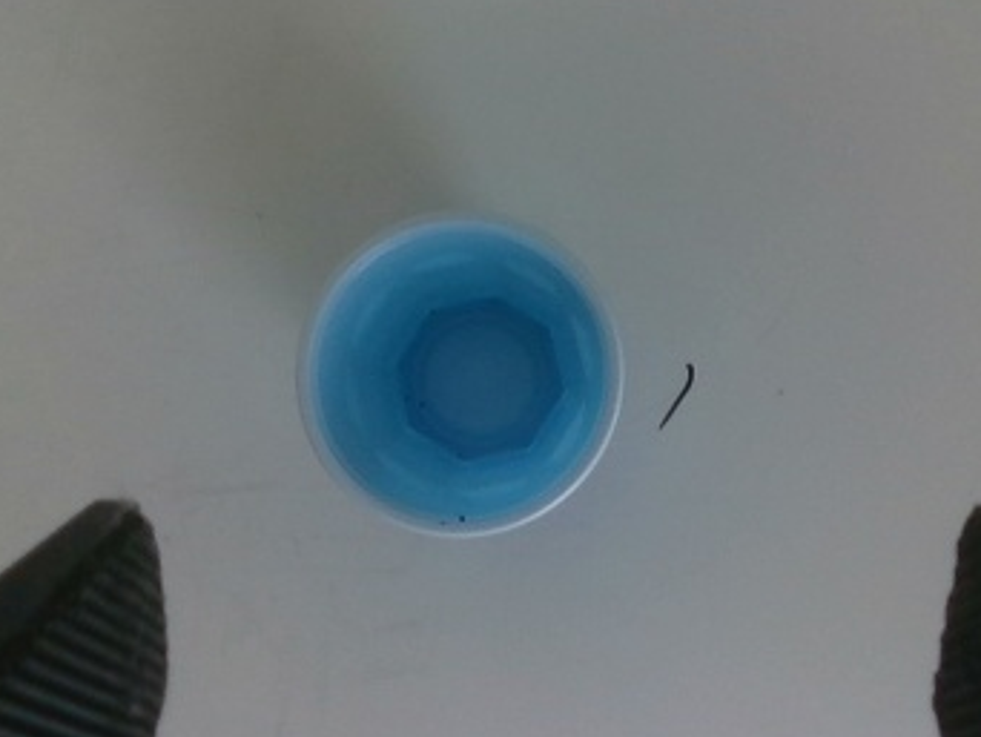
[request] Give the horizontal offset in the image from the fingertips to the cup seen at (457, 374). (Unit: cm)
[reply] Left by 1.6 cm.
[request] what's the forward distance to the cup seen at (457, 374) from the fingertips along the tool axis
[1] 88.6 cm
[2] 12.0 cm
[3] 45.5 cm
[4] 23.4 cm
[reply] 4
